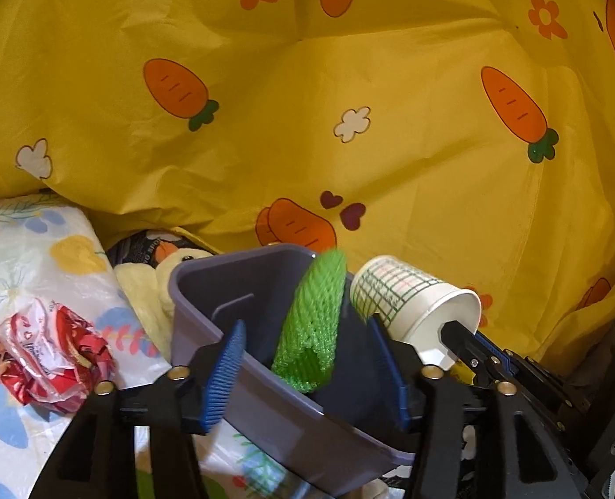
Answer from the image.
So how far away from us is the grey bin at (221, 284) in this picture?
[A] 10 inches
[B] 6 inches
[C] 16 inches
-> [A] 10 inches
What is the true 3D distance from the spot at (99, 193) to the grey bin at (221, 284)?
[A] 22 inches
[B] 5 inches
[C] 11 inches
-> [C] 11 inches
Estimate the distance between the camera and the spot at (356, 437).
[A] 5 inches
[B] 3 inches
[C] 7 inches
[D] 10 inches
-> [A] 5 inches
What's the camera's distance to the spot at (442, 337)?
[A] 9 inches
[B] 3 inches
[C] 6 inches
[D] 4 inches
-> [C] 6 inches
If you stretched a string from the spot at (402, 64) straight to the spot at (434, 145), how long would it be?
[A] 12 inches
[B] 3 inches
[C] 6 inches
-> [C] 6 inches
